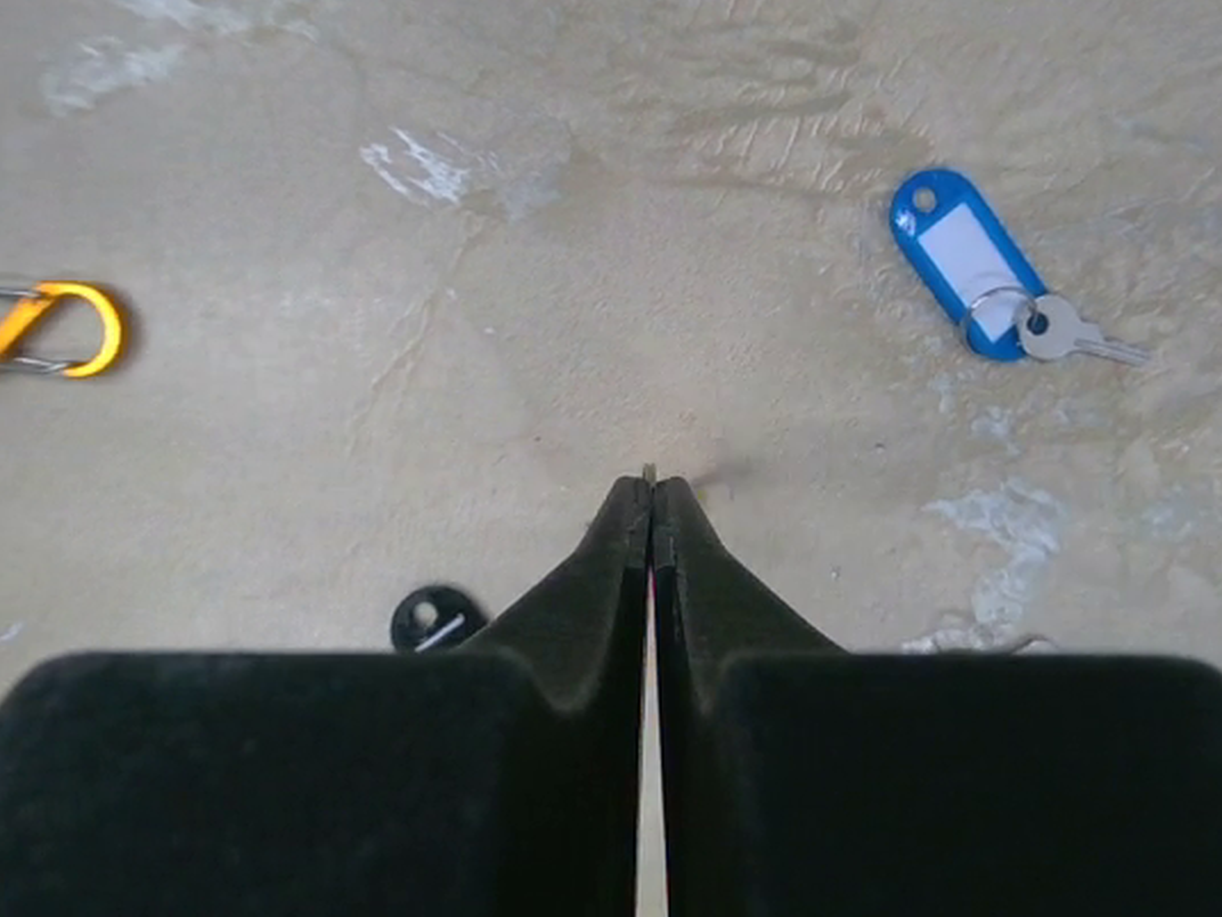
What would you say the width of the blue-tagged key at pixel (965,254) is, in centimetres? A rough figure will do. 2 centimetres
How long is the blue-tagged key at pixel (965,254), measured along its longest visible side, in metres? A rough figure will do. 0.04 metres
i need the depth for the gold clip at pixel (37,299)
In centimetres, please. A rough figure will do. 20 centimetres
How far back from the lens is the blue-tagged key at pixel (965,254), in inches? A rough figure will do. 8 inches
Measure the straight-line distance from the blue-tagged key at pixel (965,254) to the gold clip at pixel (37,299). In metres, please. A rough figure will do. 0.21 metres
